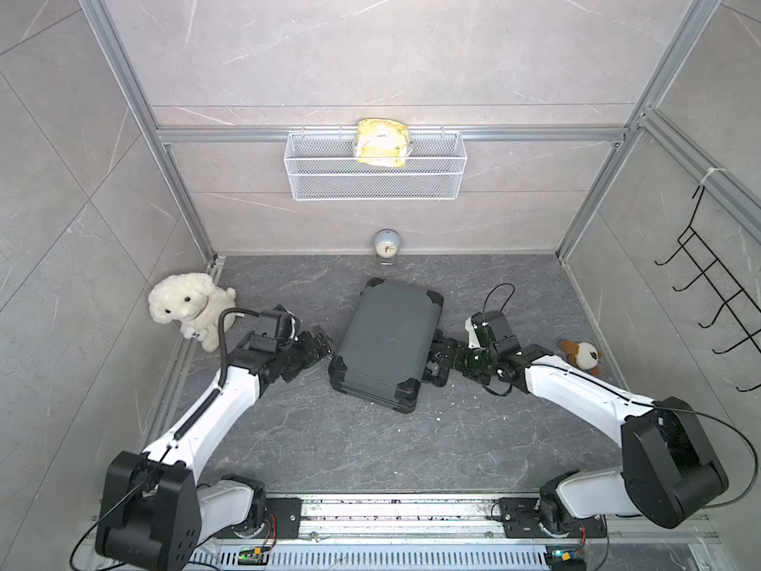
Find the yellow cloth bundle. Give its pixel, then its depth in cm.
(380, 141), 87.1 cm
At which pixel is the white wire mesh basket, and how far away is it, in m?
(317, 165), 0.918 m
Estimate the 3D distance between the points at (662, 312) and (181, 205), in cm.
129.0
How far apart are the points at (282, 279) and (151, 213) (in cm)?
39.6
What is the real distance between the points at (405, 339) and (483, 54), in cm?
66.6
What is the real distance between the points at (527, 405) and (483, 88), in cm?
76.5
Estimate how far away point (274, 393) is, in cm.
92.8
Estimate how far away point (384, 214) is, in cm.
115.1
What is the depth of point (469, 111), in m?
0.911
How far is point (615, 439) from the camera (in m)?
0.487
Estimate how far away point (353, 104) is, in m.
0.899
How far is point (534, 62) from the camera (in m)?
0.827
